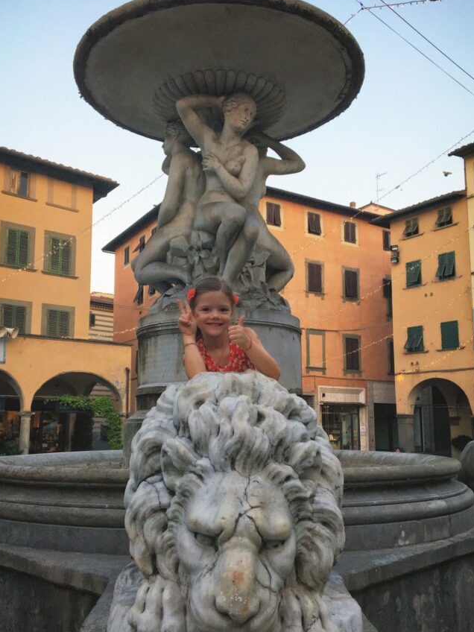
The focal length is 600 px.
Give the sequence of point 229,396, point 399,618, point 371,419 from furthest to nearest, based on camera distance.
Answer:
point 371,419 > point 399,618 > point 229,396

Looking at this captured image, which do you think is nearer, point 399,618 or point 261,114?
point 399,618

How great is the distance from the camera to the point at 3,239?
25.0 metres

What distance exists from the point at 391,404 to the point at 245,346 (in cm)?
3167

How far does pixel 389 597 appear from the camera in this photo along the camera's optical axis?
2454 millimetres

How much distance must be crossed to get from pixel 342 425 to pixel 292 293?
23.0 ft

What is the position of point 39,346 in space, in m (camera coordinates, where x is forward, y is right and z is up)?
(22.75, -7.54, -1.15)

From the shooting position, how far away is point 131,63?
5544mm

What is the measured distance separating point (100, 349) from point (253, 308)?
64.6ft

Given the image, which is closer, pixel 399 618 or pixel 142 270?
pixel 399 618

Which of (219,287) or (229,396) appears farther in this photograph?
(219,287)

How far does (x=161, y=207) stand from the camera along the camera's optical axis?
19.7ft

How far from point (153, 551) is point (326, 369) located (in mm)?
28564

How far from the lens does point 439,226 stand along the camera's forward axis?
1127 inches

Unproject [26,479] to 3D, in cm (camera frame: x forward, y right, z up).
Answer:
(310, -110, -86)

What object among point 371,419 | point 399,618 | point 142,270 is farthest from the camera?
point 371,419

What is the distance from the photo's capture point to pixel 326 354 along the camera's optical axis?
29.9 meters

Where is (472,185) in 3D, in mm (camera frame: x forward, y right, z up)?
(27091, 10449, 5804)

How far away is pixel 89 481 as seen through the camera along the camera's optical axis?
2943 millimetres

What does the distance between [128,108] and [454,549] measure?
206 inches

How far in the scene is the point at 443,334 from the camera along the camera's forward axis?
27452 millimetres

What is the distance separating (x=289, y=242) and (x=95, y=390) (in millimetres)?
13542

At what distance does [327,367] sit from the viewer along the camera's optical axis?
29770 mm
